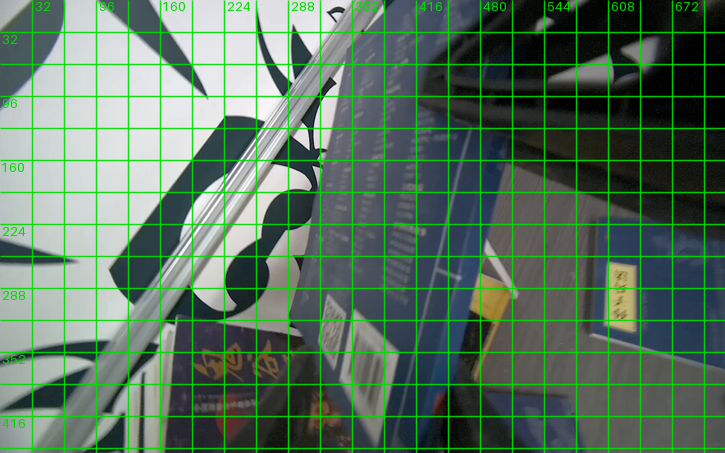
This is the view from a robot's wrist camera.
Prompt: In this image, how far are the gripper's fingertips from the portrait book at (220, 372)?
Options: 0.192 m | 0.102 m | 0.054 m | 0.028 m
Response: 0.192 m

